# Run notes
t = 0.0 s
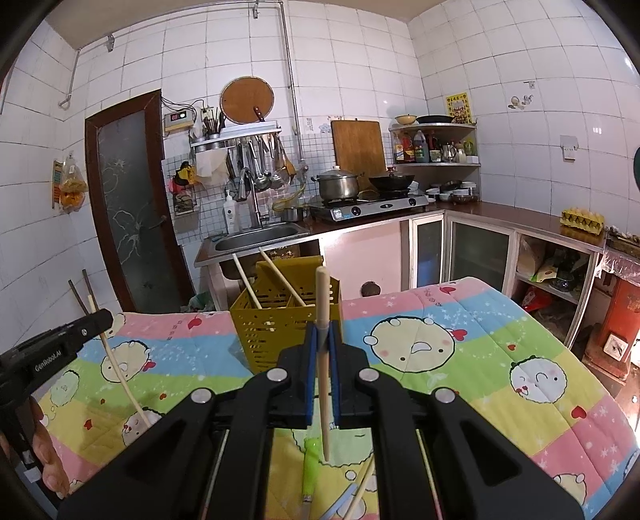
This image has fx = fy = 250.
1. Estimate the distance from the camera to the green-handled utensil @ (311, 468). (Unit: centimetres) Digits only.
20.1
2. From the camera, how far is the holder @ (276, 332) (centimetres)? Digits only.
32.9
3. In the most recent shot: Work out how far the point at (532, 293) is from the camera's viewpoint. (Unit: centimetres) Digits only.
109.1
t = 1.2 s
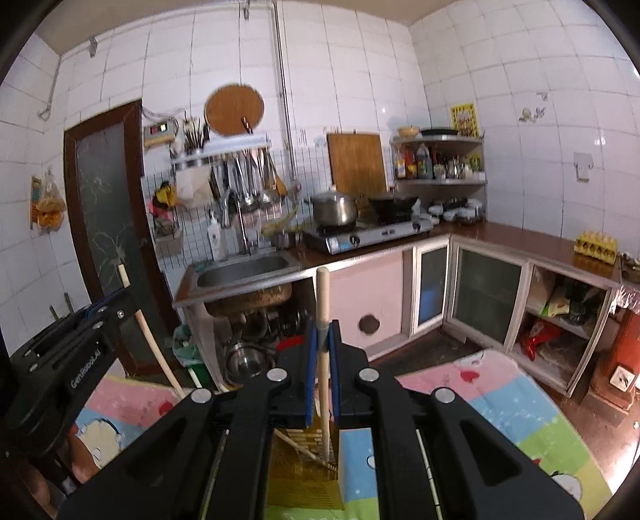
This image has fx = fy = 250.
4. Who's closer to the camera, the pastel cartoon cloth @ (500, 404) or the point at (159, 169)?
pastel cartoon cloth @ (500, 404)
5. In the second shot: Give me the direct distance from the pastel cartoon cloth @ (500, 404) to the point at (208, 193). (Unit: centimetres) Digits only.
147.8
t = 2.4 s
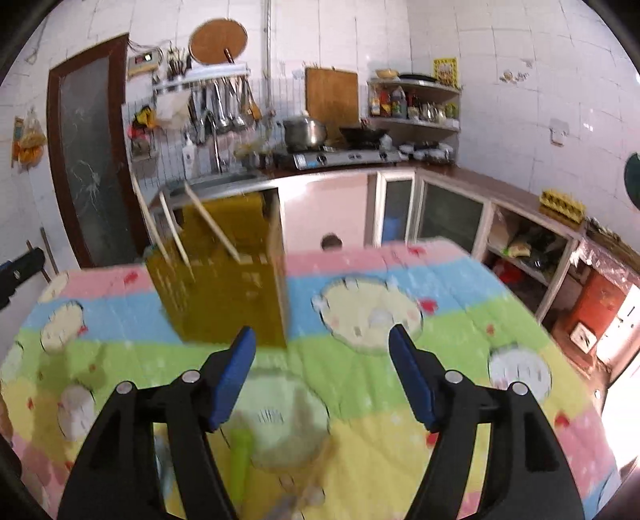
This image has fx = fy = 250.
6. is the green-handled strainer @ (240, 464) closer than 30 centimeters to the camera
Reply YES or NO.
YES
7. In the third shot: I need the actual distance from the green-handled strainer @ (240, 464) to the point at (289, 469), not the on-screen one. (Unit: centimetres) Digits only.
4.6
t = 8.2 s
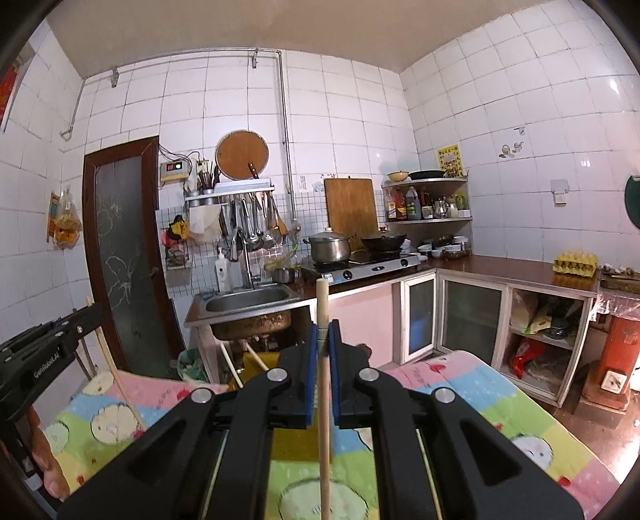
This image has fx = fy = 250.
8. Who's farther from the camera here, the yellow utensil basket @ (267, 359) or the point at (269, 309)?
point at (269, 309)
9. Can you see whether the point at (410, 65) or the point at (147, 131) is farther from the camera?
point at (410, 65)
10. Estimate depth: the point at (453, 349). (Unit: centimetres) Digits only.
150.0
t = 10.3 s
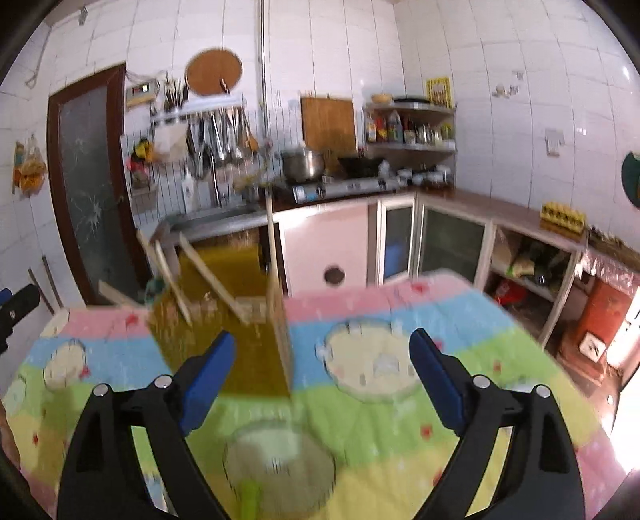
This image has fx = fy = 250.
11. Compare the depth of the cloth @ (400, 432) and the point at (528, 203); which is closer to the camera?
cloth @ (400, 432)
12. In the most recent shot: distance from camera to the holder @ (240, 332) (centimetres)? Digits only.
22.1
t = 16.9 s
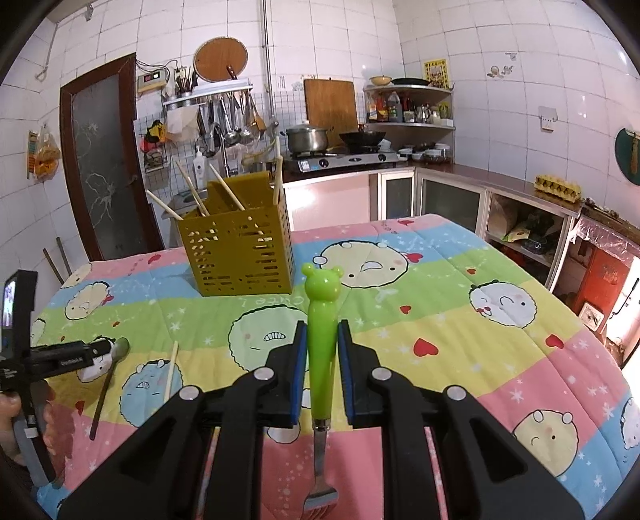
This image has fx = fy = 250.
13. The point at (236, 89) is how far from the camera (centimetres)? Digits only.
124.3
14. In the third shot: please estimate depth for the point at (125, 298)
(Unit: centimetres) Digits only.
35.1
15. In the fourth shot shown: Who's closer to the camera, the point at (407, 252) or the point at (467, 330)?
point at (467, 330)
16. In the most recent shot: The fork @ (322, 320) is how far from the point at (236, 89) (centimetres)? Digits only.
170.8
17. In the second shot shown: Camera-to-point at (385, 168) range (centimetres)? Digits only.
175.1
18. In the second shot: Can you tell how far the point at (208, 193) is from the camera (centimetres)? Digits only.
124.5
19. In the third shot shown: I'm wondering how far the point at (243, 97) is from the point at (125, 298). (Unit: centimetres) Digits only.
139.0
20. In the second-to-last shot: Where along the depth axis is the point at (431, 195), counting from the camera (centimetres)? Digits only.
140.9
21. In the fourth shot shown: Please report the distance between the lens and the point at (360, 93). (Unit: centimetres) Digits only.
186.9
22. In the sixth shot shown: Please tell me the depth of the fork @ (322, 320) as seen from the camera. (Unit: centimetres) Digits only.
10.9
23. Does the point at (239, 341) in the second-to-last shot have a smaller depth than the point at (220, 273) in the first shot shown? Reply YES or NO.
YES
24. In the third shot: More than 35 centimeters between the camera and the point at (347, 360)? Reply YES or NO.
NO
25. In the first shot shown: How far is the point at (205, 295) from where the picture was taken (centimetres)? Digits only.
155.5
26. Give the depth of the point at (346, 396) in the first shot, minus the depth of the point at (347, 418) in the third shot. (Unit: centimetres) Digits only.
-14.1
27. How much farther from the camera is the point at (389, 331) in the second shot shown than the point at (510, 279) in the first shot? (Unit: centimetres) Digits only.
35.8
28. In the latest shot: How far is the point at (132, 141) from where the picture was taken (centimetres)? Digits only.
111.2
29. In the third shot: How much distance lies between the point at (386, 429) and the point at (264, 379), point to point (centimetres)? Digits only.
14.2
